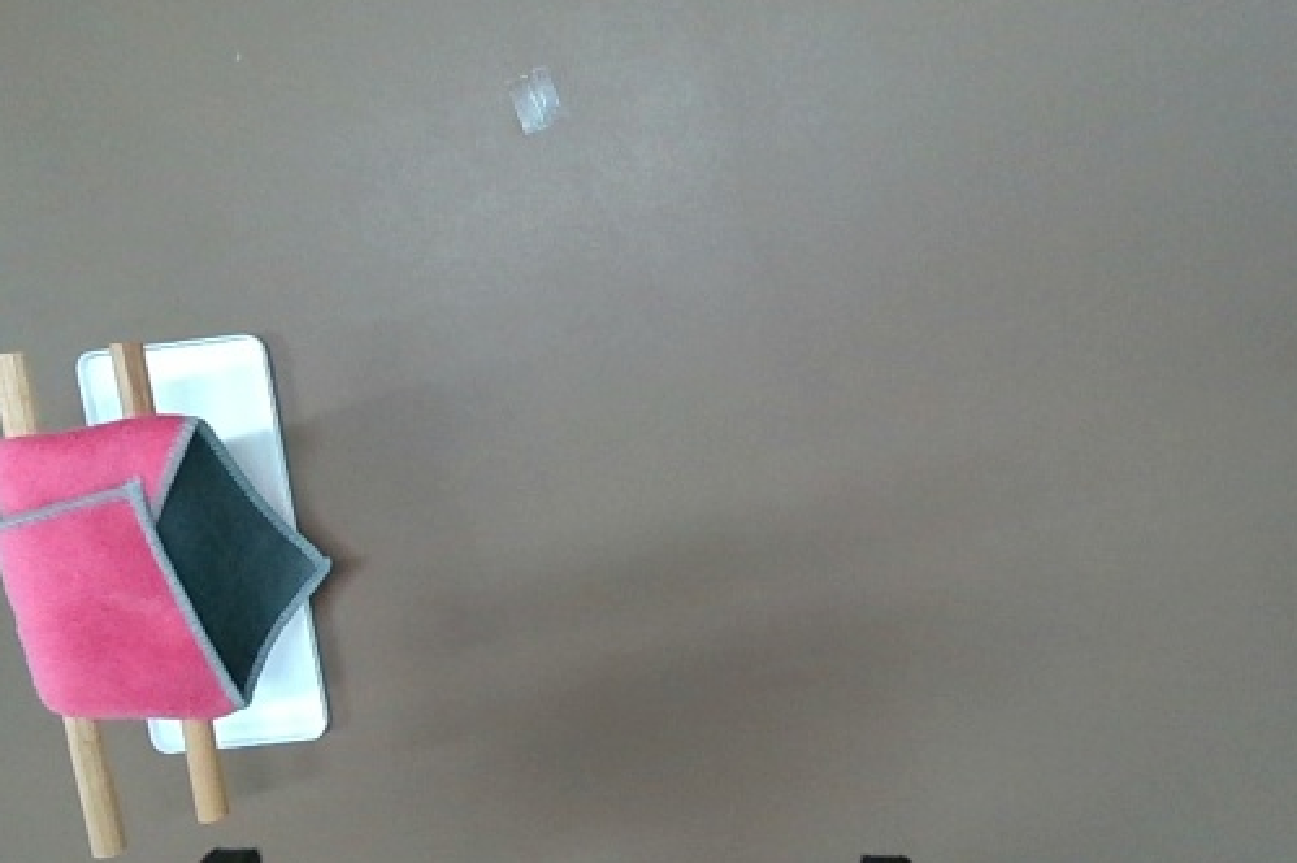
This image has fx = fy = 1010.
estimated width of the cloth - 0.15 metres
farther target (the cloth, the white tray) - the white tray
range the cloth at <157, 578> to the white tray at <214, 378> - 0.14 metres
